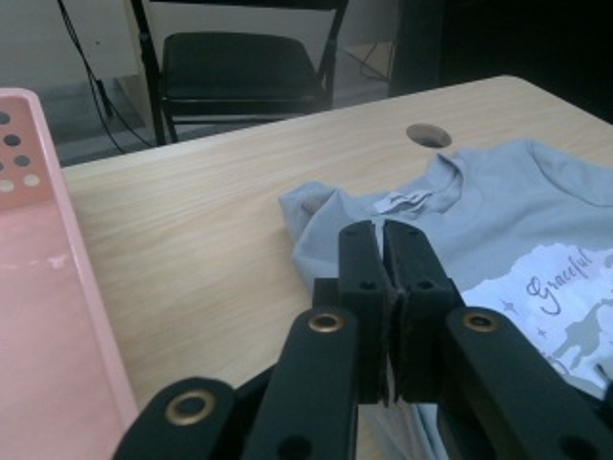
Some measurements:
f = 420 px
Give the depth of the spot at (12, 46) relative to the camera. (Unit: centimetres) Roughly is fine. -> 111
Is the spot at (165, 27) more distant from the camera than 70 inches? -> no
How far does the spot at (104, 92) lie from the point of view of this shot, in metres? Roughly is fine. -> 1.45
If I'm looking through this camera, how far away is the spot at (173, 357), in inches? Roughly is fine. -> 9
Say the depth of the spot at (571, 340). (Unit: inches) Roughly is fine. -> 10
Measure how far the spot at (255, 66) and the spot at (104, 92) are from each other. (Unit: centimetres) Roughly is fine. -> 66
